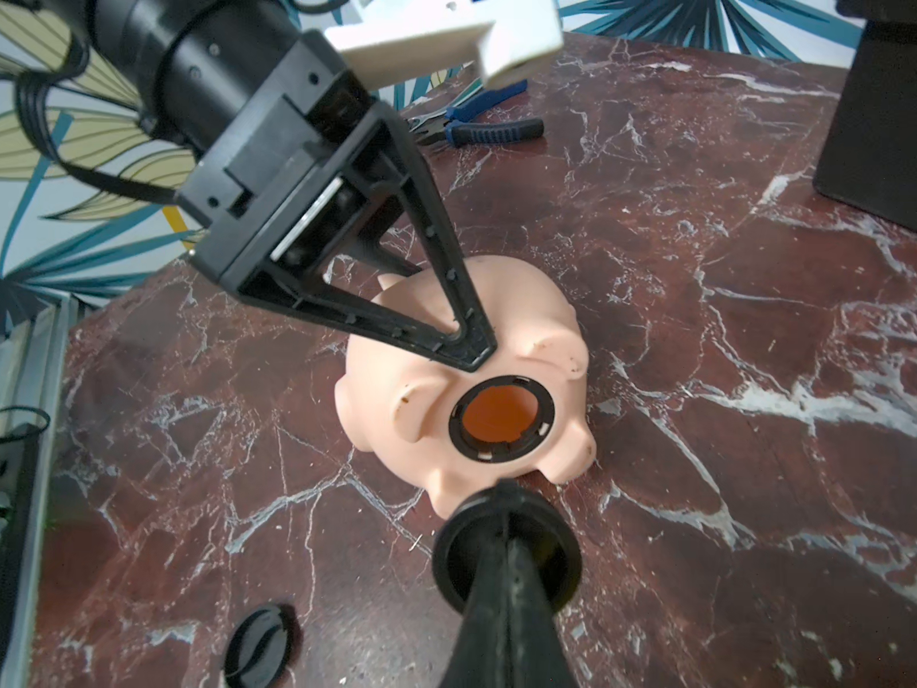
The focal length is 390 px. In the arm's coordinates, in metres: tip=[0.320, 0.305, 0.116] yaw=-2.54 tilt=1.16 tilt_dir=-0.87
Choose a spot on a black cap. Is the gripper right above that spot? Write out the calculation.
Black cap: pixel (457, 566)
Going straight down, the gripper lands at: (556, 613)
Gap right in the picture ≈ -0.012 m
Gap up in the picture ≈ -0.002 m
Picture right, in the arm's axes = (cos(yaw), sin(yaw)) = (cos(-2.54), sin(-2.54)) = (-0.824, -0.566)
Picture up, in the arm's axes = (-sin(yaw), cos(yaw)) = (0.566, -0.824)
Move = gap right × picture right + gap up × picture up = -0.012 × (-0.824, -0.566) + (-0.002) × (0.566, -0.824) = (0.009, 0.008) m
Goal = tip + move = (0.320, 0.305) + (0.009, 0.008) = (0.329, 0.313) m
Length of the move = √(0.009² + 0.008²) = 0.012 m
Lined up (within 0.02 m)? 0.012 < 0.02, so yes
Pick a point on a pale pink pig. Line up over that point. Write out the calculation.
Pale pink pig: pixel (517, 310)
Going straight down, the gripper lands at: (556, 613)
Gap right in the picture ≈ 0.002 m
Gap up in the picture ≈ 0.081 m
Picture right, in the arm's axes = (cos(yaw), sin(yaw)) = (cos(-2.54), sin(-2.54)) = (-0.824, -0.566)
Picture up, in the arm's axes = (-sin(yaw), cos(yaw)) = (0.566, -0.824)
Move = gap right × picture right + gap up × picture up = 0.002 × (-0.824, -0.566) + 0.081 × (0.566, -0.824) = (0.044, -0.068) m
Goal = tip + move = (0.320, 0.305) + (0.044, -0.068) = (0.364, 0.237) m
Length of the move = √(0.044² + (-0.068)²) = 0.081 m
Already lined up (within 0.02 m)? 0.081 ≥ 0.02, so no
